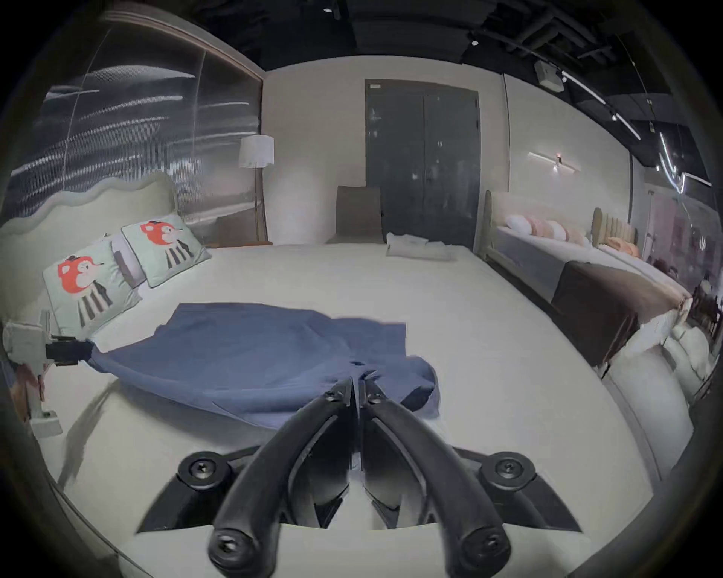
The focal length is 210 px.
How far from the camera would you say the point at (499, 196) is?
a: 212cm b: 134cm
Answer: a
Quick one: depth of the point at (431, 135)?
a: 859cm b: 421cm c: 206cm
Answer: c
what is distance of the point at (388, 160) to the camera
a: 225cm b: 1036cm c: 483cm d: 105cm
Answer: a
Could you estimate how far the point at (269, 203) is from the camera?
a: 136cm b: 458cm c: 74cm d: 249cm
Answer: d
What's the distance to the point at (350, 339) from the camera position?
a: 38cm b: 11cm c: 21cm d: 6cm
Answer: a
What's the z-distance of the point at (418, 210) from the camera?
a: 97cm b: 249cm c: 156cm d: 61cm
Answer: b
Find the distance between the point at (292, 218) and the camera.
a: 258cm b: 872cm c: 474cm
Answer: a
